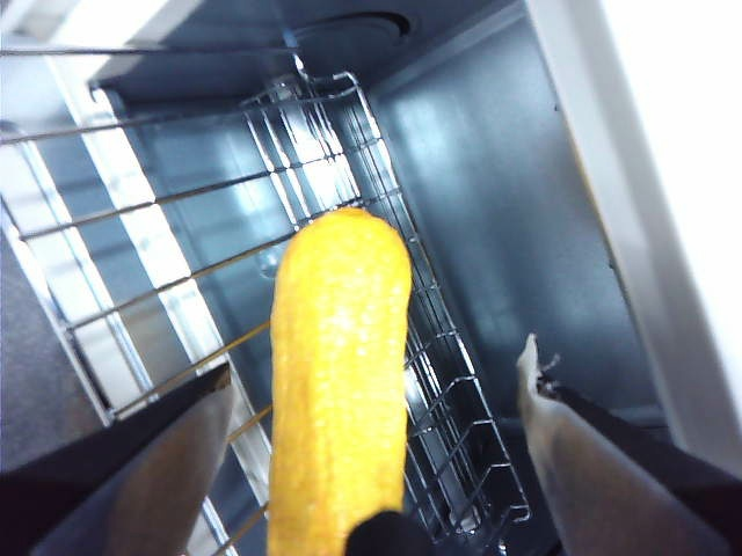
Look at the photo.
<question>In the tool frame, what is the left/right and up/down move toward the corn at (x=337, y=349)? Report lengths in centimetres. Answer in JSON. Positive means right and up.</question>
<answer>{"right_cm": -1.2, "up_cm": 0.1}</answer>
<question>I need the approach-axis distance from the fingertips to the corn at (x=337, y=349). Report lengths in centimetres. Answer in JSON.</question>
<answer>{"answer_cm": 1.3}</answer>
